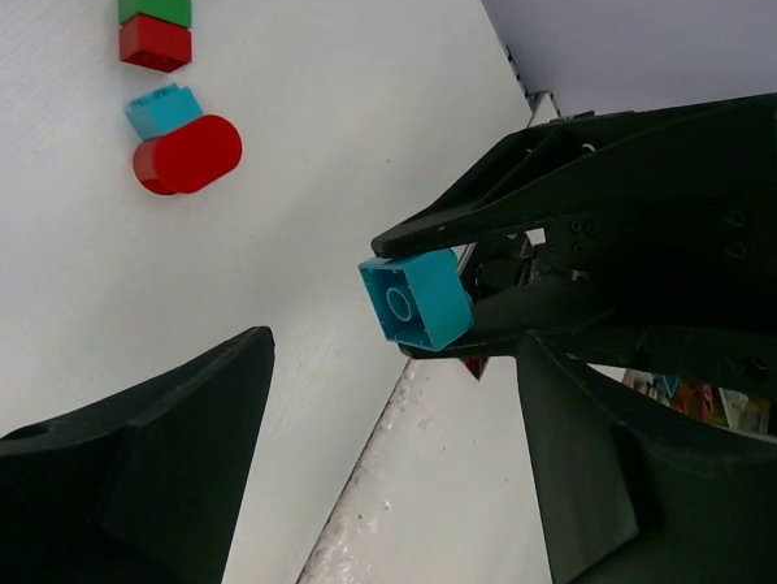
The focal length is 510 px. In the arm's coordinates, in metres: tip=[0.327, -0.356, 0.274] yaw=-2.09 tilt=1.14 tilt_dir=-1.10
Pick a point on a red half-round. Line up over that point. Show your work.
Red half-round: at (191, 156)
Spot straight below the gripper: (94, 302)
Error right in the picture ≈ 0.044 m
Error up in the picture ≈ 0.091 m
Picture right, in the arm's axes = (cos(yaw), sin(yaw)) = (cos(-2.09), sin(-2.09)) = (-0.496, -0.868)
Picture up, in the arm's axes = (-sin(yaw), cos(yaw)) = (0.868, -0.496)
Move = error right * picture right + error up * picture up = 0.044 * (-0.496, -0.868) + 0.091 * (0.868, -0.496) = (0.057, -0.083) m
Target = tip + move = (0.327, -0.356) + (0.057, -0.083) = (0.384, -0.439) m
Length of the move = sqrt(0.057^2 + (-0.083)^2) = 0.101 m
Lined up already (within 0.02 m)? 0.101 >= 0.02, so no
